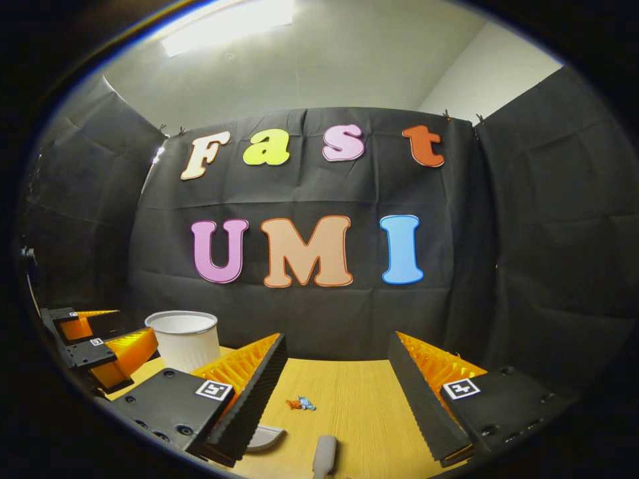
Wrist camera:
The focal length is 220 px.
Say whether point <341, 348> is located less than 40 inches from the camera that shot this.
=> Yes
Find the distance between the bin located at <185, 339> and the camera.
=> 13.8 inches
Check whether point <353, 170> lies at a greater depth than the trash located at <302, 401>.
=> Yes
